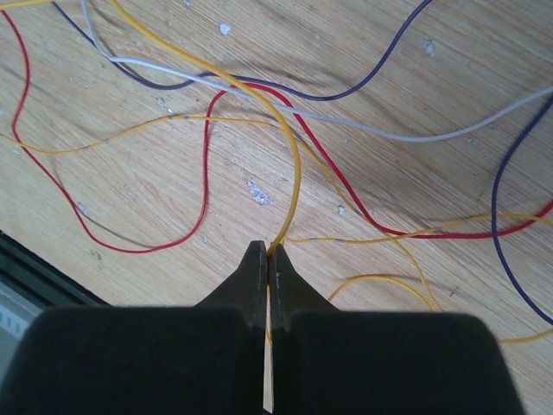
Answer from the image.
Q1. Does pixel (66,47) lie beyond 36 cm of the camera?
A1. no

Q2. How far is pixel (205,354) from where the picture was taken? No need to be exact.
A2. Around 4 cm.

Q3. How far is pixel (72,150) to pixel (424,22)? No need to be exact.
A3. 22 cm or so.

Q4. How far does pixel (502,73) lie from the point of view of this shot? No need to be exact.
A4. Depth: 13 cm.

